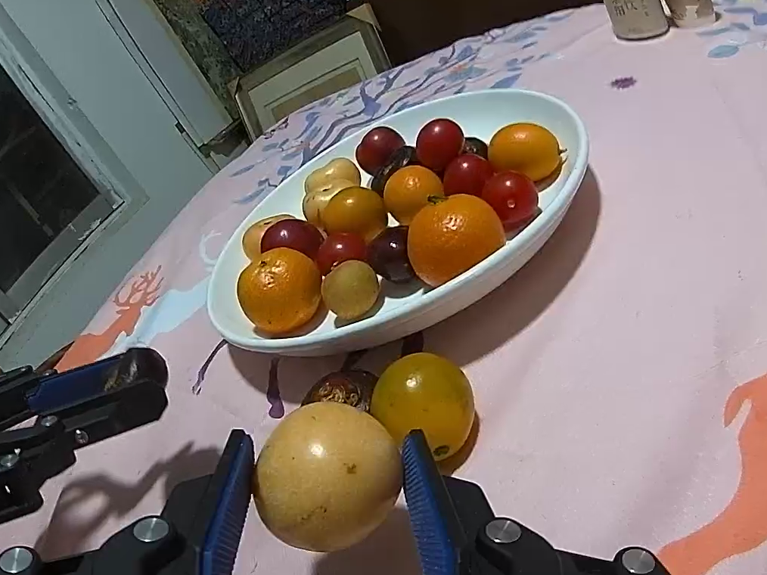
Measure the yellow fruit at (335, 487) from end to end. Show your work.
True span ≈ 3.6 cm
Opposite edges: (275, 427), (376, 528)
Span in the image = √((376 - 275)² + (528 - 427)²) = 143 px
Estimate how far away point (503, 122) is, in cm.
29.0
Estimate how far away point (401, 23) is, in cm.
119.6
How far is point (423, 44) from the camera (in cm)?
121.0
